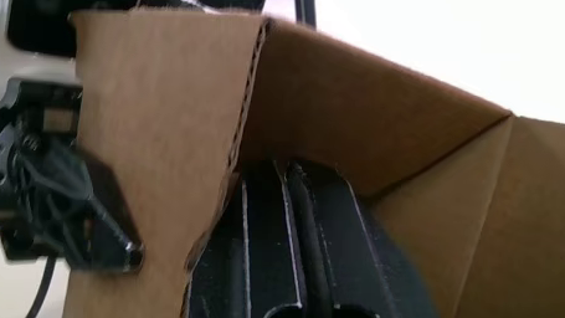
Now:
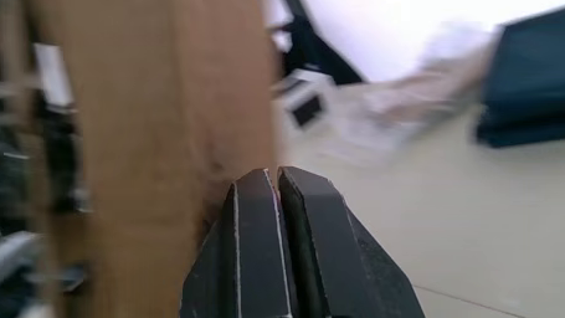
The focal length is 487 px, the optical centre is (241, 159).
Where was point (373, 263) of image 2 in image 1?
on the gripper
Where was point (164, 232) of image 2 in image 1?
moved
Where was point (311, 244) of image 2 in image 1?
on the gripper
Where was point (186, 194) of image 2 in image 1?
moved
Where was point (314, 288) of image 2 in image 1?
on the gripper
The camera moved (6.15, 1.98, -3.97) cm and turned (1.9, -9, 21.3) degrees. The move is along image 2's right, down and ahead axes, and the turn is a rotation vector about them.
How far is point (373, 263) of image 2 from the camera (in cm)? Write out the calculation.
In image 1: it moves with the camera, so can't triangulate
Depth by eye: about 6.7 cm
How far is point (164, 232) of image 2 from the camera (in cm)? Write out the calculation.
In image 1: it moved, so can't triangulate
Depth by eye: about 9.4 cm
